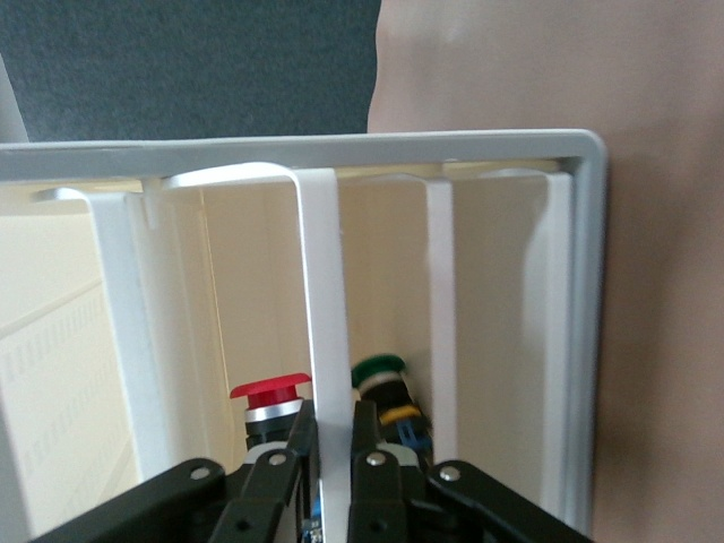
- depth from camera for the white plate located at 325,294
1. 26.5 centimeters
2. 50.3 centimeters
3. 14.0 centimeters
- 3
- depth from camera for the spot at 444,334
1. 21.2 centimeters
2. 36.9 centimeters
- 1
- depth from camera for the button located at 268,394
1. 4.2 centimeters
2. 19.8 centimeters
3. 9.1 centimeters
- 2
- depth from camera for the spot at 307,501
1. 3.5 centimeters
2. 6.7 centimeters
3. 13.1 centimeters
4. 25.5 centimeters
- 3
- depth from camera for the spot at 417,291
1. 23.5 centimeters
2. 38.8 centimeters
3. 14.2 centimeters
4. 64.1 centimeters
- 1
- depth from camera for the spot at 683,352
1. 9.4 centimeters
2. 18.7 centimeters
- 2
